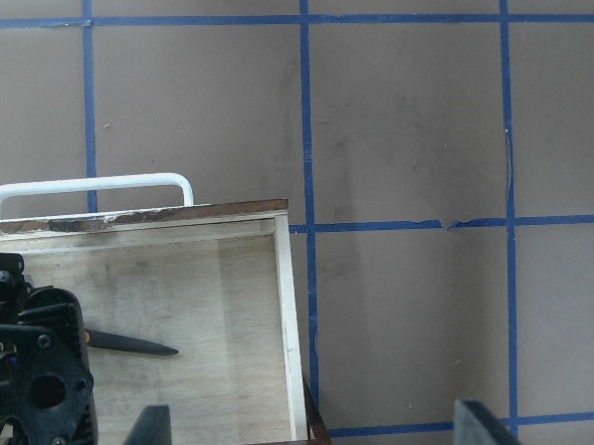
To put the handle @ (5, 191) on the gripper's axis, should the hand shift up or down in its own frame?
Up.

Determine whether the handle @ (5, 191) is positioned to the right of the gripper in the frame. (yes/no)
No.

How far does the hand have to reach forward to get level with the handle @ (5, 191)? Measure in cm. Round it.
~22 cm.

